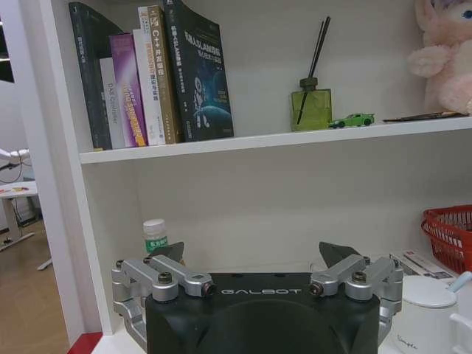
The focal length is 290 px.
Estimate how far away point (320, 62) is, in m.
0.682
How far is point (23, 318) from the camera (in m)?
1.952
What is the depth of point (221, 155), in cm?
63.5
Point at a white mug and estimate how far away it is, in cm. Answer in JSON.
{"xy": [428, 321], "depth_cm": 40.4}
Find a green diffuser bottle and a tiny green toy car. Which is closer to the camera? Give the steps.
Green diffuser bottle: at (312, 108), depth ≈ 66.4 cm
Tiny green toy car: at (358, 119), depth ≈ 47.6 cm
Compare the depths: 47.6 < 66.4
Closer: tiny green toy car
